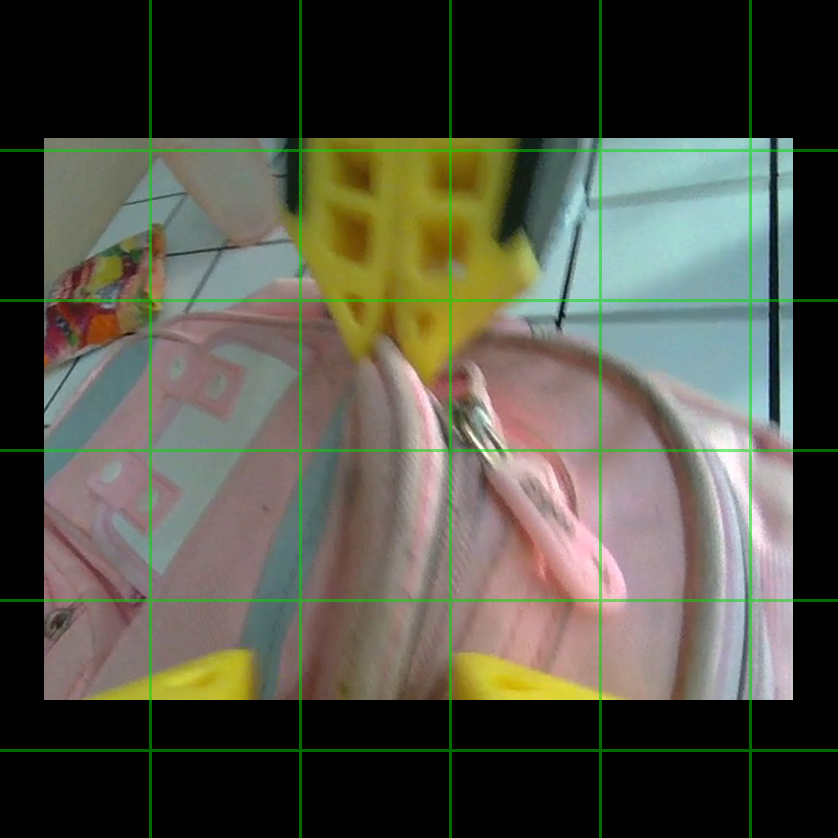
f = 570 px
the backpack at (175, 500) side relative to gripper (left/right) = Left.
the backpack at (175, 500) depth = 23.0 cm.
